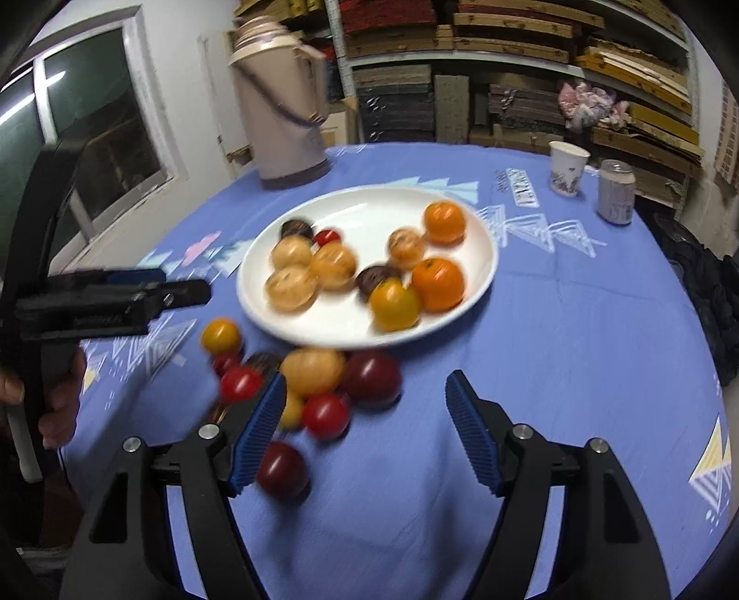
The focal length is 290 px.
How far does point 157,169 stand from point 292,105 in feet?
3.974

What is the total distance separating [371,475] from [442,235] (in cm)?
22.8

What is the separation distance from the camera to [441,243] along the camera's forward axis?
28.9 cm

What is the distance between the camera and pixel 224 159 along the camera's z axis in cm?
133.6

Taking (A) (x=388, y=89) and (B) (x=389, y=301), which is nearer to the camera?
(B) (x=389, y=301)

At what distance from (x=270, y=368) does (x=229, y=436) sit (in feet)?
0.431

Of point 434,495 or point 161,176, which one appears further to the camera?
point 161,176

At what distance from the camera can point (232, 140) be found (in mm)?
1334

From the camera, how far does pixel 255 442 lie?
0.075 m

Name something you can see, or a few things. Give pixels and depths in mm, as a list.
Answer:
- dark red fruit [372, 376]: 170 mm
- white plate [370, 213]: 357 mm
- beige thermos jug [282, 106]: 397 mm
- yellow fruit [221, 336]: 216 mm
- tan fruit [312, 372]: 174 mm

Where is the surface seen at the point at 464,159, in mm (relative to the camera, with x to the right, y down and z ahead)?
(207, -302, 512)

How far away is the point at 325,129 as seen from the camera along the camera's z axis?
1.268 metres

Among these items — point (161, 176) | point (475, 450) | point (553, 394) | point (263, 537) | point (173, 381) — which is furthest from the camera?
point (161, 176)

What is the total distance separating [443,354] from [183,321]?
11.16 inches

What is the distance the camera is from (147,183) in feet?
3.395

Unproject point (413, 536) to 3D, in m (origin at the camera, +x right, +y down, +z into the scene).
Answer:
(0.027, 0.133, 0.120)

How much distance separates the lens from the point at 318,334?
23.2 centimetres

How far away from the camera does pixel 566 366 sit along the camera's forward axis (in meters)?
0.177
